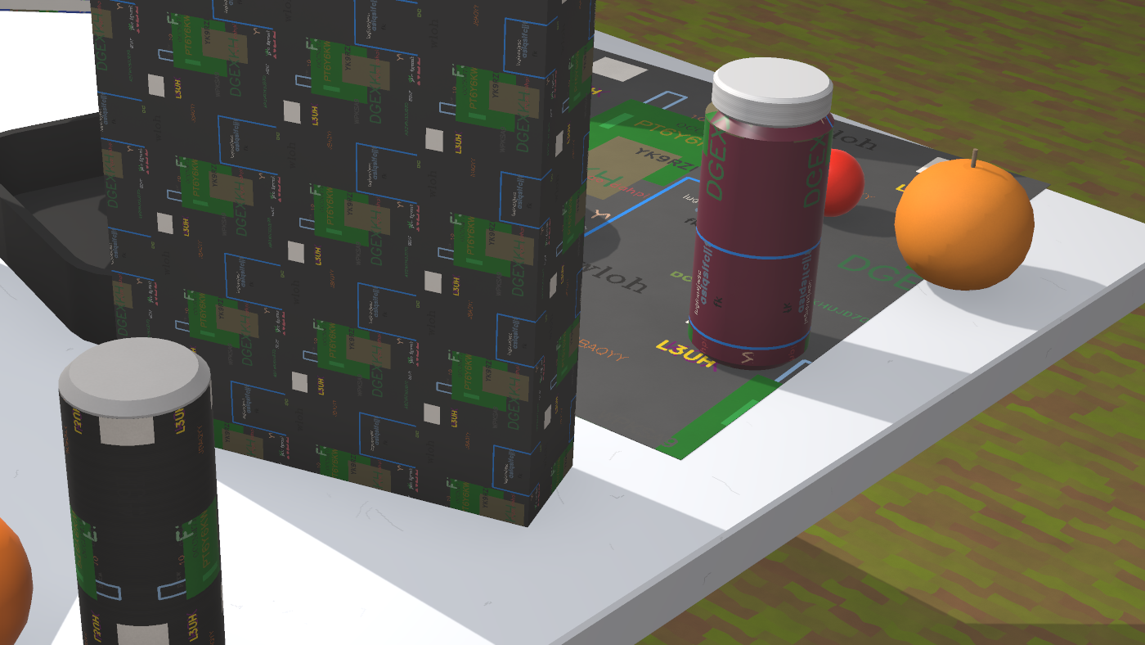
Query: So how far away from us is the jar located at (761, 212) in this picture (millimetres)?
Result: That's 928 millimetres.
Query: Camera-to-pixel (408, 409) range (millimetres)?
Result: It's 841 millimetres away.
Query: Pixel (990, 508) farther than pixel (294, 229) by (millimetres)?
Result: It's 1172 millimetres farther away.
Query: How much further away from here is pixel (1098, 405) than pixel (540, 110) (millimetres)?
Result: I'd say 1434 millimetres.
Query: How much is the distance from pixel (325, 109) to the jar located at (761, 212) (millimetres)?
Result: I'd say 238 millimetres.
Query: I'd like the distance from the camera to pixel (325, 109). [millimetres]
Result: I'd estimate 789 millimetres.
